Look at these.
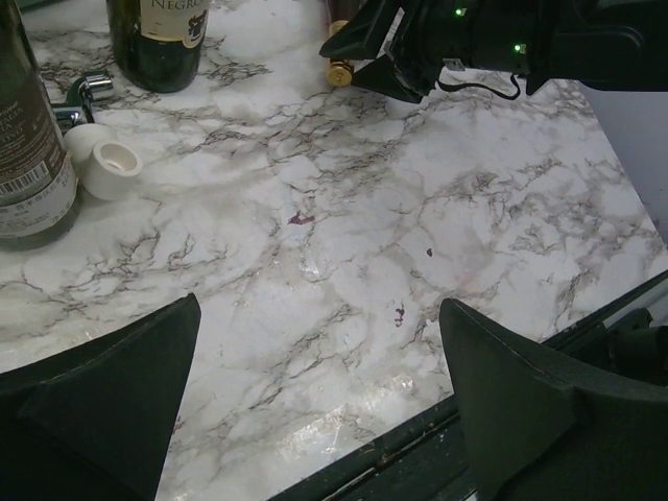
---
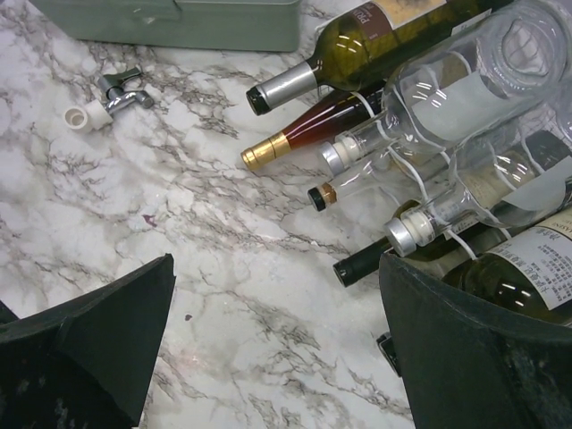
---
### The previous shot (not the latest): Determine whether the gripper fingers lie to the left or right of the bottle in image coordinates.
right

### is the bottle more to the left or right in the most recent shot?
right

